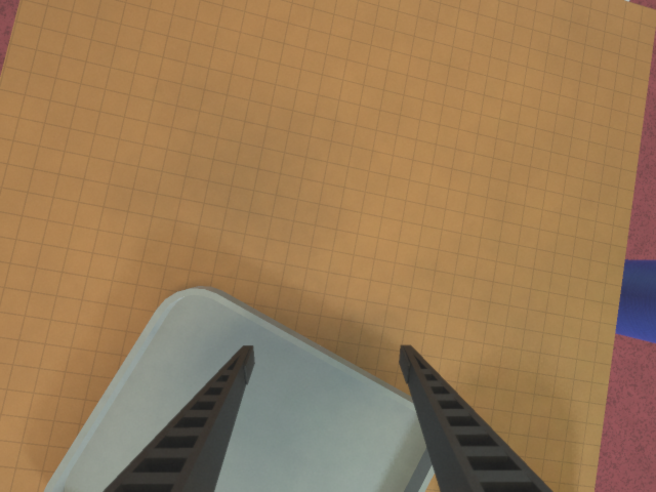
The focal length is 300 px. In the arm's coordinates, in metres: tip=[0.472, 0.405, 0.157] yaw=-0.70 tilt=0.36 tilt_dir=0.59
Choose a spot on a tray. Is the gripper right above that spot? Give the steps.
Tray: at (278, 417)
Going straight down, the gripper lands at: (316, 320)
Gap right in the image ~ -0.031 m
Gap up in the image ~ -0.075 m
Image right, in the arm's axes = (cos(yaw), sin(yaw)) = (cos(-0.70), sin(-0.70)) = (0.765, -0.644)
Image up, in the arm's axes = (-sin(yaw), cos(yaw)) = (0.644, 0.765)
Move = gap right * image right + gap up * image up = -0.031 * (0.765, -0.644) + (-0.075) * (0.644, 0.765) = (-0.072, -0.037) m
Goal = tip + move = (0.472, 0.405) + (-0.072, -0.037) = (0.400, 0.368) m
Distance to move = sqrt((-0.072)**2 + (-0.037)**2) = 0.081 m
Lined up (within 0.02 m)? 0.081 >= 0.02, so no
